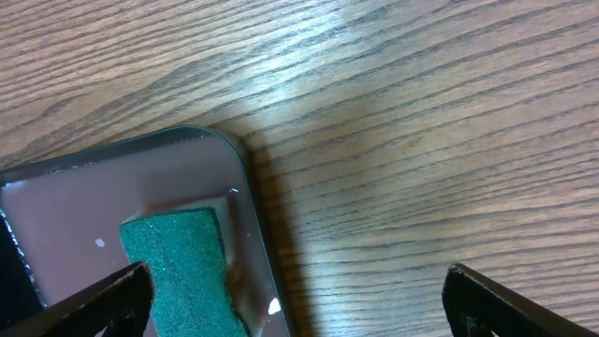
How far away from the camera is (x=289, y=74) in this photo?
0.544 feet

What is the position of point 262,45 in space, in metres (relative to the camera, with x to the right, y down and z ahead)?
(-0.018, -0.066, 0.163)

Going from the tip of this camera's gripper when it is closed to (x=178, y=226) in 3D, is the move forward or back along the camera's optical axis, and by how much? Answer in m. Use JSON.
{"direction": "forward", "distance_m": 0.062}

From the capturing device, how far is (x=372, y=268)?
188 mm

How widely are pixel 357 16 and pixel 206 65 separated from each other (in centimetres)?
8.5

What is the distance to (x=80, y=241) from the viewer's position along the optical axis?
197 mm

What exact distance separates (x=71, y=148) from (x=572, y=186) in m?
0.295

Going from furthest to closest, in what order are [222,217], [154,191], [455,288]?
[154,191]
[222,217]
[455,288]

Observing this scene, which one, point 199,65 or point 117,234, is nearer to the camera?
point 199,65

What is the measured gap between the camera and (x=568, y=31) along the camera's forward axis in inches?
5.92

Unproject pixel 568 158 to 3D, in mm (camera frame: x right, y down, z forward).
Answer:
(149, -5, 165)

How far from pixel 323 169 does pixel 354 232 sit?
43 millimetres

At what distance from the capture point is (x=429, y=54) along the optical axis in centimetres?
15.8

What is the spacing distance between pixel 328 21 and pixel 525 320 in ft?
0.485

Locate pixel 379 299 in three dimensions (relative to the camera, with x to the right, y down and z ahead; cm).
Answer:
(5.3, 8.4, 19.3)

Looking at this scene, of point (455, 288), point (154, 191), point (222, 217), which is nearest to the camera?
point (455, 288)

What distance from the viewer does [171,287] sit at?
165mm

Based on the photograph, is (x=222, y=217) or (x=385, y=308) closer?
(x=222, y=217)

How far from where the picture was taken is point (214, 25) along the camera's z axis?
6.41 inches

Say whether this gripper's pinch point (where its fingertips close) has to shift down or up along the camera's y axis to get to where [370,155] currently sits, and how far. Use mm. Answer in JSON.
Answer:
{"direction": "up", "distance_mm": 41}

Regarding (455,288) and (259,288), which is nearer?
(455,288)

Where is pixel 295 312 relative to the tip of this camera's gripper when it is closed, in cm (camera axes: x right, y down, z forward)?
(-0.1, 6.1, 10.6)

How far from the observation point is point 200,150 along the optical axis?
0.176m

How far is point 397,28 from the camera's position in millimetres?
156

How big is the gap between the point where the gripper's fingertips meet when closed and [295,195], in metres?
0.089

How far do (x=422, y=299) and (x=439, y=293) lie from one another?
0.43 inches
